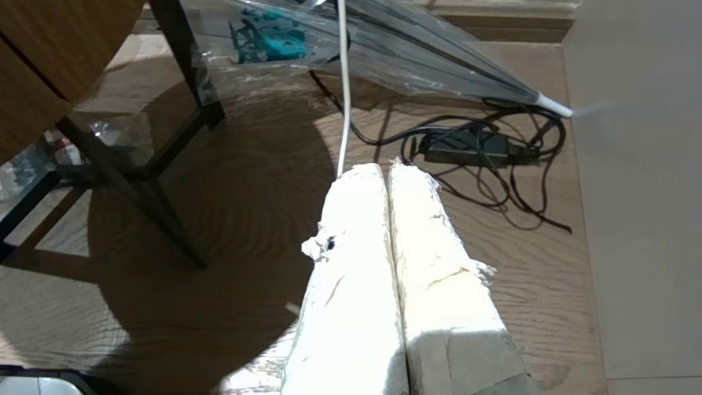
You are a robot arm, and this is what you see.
(1) Between pixel [0, 278] and the floor at [189, 319], how far is it?
Solution: 212 mm.
(2) What's the length of the vector from pixel [578, 112] to pixel [255, 101]?
Solution: 373 mm.
(3) What depth does the camera see pixel [578, 112] at?
Solution: 564 mm.
(4) Is the floor at [189, 319] less than 800 mm from the camera? Yes or no?
Solution: Yes.
